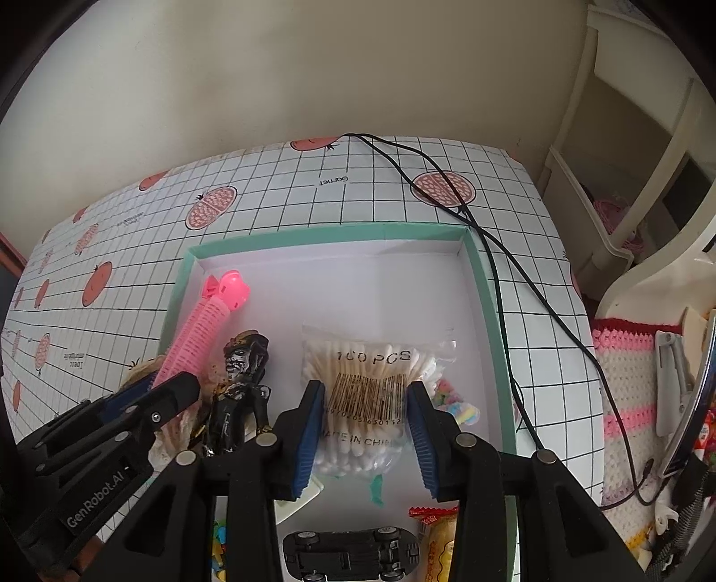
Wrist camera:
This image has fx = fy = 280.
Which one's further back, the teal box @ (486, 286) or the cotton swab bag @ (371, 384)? teal box
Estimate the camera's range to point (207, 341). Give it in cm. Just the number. 15.2
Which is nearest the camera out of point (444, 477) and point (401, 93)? point (444, 477)
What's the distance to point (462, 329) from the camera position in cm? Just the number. 18.6
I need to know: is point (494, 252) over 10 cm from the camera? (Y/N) Y
